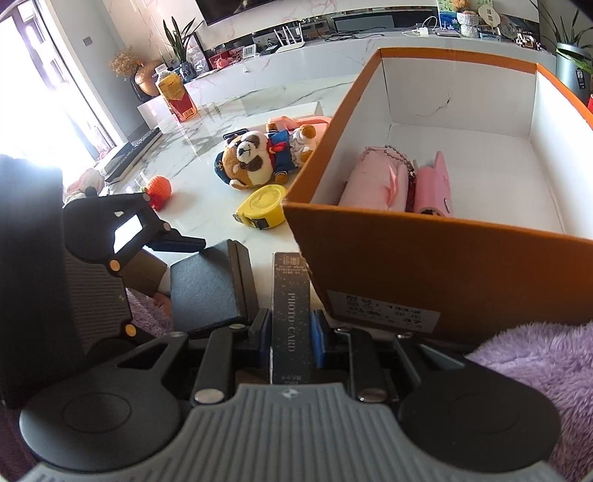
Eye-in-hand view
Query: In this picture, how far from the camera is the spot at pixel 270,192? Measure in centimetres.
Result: around 29.5 centimetres
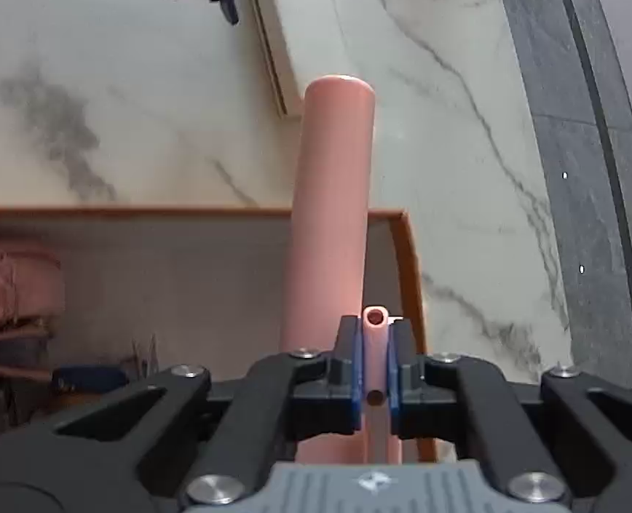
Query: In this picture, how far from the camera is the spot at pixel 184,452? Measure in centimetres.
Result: around 7.7 centimetres
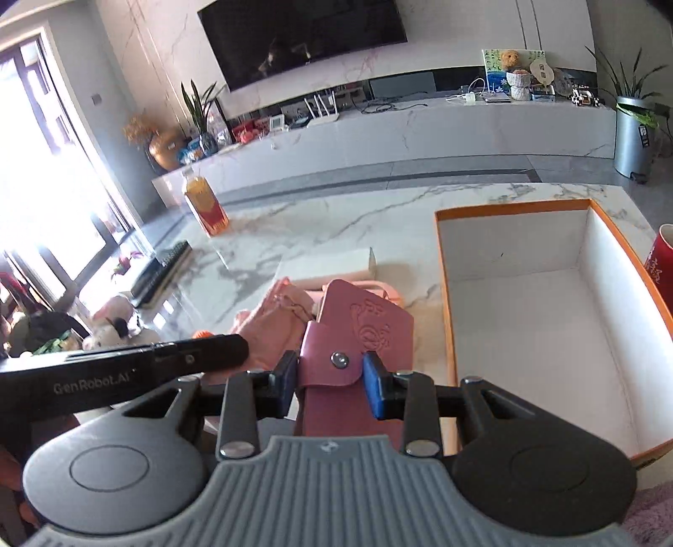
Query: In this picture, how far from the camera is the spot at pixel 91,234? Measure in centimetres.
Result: around 228.3 centimetres
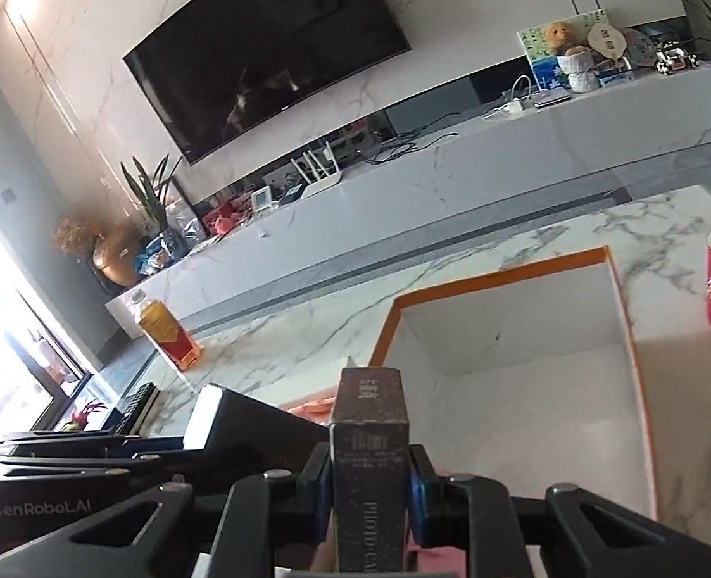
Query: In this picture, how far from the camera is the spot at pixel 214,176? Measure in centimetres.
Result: around 235.6 centimetres
